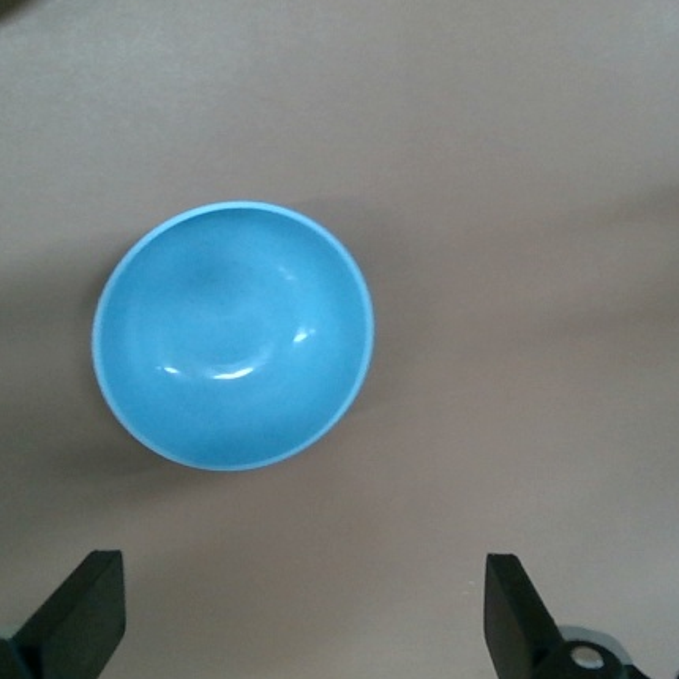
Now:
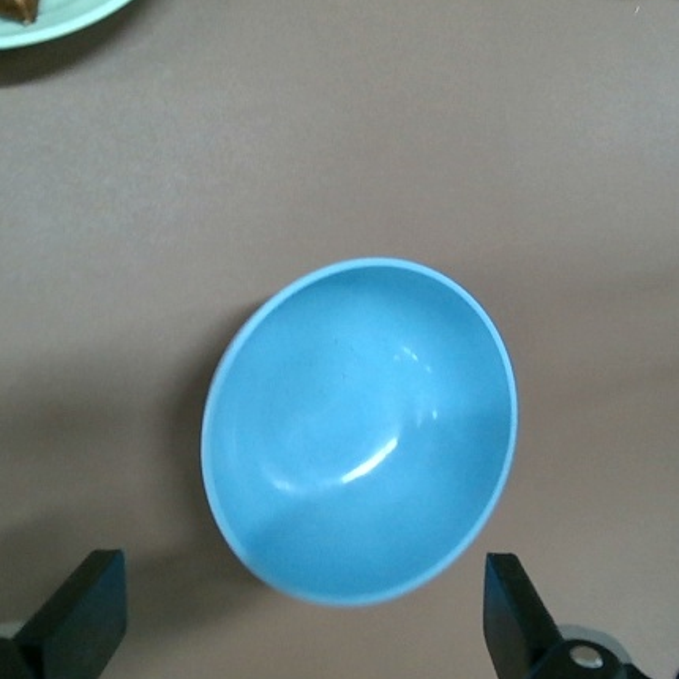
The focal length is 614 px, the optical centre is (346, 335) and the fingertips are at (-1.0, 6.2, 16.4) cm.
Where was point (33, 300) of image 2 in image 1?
out of view
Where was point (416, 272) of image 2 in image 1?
[279, 214]
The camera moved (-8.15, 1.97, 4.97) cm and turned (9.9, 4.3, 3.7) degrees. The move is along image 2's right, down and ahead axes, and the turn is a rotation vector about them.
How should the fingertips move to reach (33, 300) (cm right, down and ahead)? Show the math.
Match in image 1: out of view, so can't triangulate
Depth by eye ~ 23.3 cm
Right of the camera = (x - centre x) * depth / focal length = (33 - 346) * 23.3 / 614 = -11.9 cm
Down from the camera = (y - centre y) * depth / focal length = (300 - 335) * 23.3 / 614 = -1.3 cm
Offset = (right, down, depth) - fingertips = (-11.9, -1.3, 23.3) - (-1.0, 6.2, 16.4) = (-10.9, -7.5, 6.9) cm
Between the fingers? no
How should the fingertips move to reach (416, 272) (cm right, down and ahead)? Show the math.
Match in image 1: (279, 214)
Lens distortion: small
Without the rotation = (279, 214) rotated by (-9.9, -4.3, -3.7) degrees = (229, 327)
Shift in x = 229 - 416 = -187 px
Pixels from centre = 229 - 346 = -117 px
Depth = (focal length * move right - pixels from centre * move ahead) / shift = (614 * (-8.15) - (-117) * 4.97) / (-187) = (-5004.1 - (-581.49)) / (-187) = -4422.61 / (-187) = 23.7 cm
Right of the camera = (x - centre x) * depth / focal length = (416 - 346) * 23.7 / 614 = 2.7 cm
Down from the camera = (y - centre y) * depth / focal length = (272 - 335) * 23.7 / 614 = -2.4 cm
Offset = (right, down, depth) - fingertips = (2.7, -2.4, 23.7) - (-1.0, 6.2, 16.4) = (3.7, -8.6, 7.3) cm
Between the fingers? no
